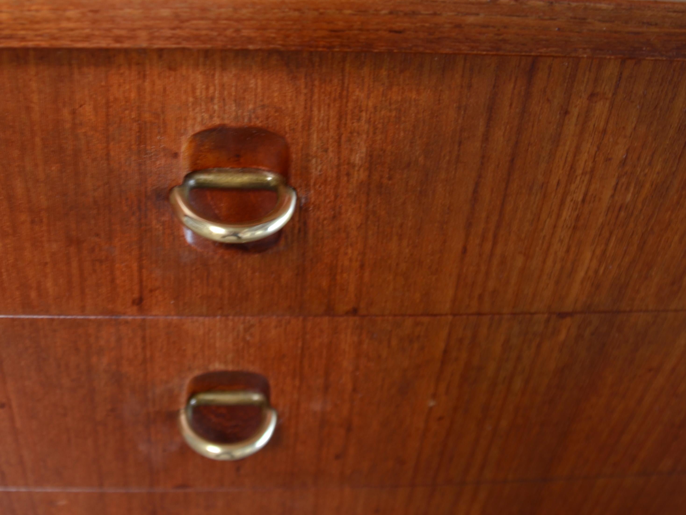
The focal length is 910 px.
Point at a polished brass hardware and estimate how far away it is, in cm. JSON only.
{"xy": [234, 184], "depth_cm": 37.6}
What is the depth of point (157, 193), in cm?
37.8
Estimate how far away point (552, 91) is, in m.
0.362
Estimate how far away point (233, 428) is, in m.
0.470
